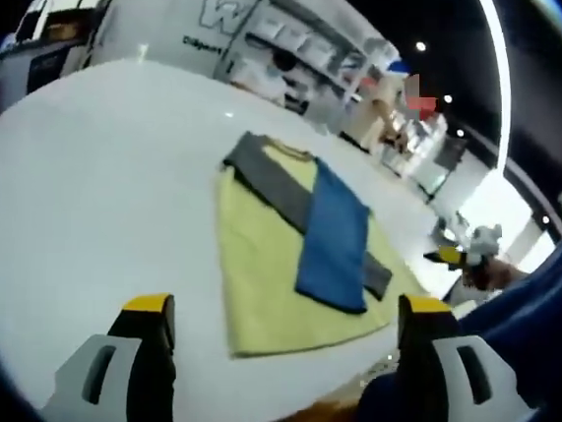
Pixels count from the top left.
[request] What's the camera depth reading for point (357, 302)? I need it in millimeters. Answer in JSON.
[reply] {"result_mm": 212}
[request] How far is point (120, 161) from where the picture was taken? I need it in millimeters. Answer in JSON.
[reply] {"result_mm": 185}
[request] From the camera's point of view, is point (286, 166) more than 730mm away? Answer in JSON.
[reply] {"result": false}
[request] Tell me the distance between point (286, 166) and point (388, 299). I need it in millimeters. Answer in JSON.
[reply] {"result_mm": 302}
